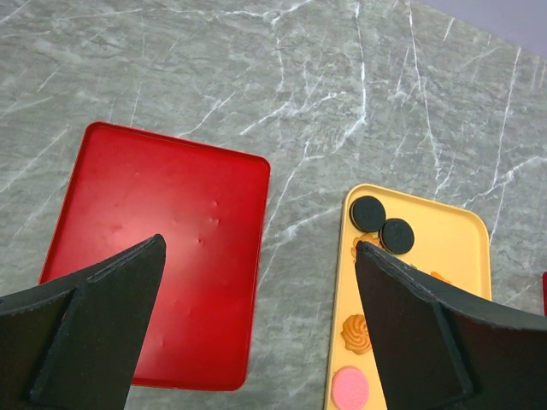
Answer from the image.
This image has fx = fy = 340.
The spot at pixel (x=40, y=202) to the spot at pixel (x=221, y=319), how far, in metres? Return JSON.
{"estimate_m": 0.211}

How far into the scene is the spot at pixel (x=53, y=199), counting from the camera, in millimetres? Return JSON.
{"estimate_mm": 324}

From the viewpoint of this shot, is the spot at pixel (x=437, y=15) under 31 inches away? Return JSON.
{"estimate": true}

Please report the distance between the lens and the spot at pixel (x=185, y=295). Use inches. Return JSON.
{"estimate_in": 13.3}

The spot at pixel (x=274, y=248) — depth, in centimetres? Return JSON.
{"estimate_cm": 37.7}

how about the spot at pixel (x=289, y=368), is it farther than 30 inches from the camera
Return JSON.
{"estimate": false}

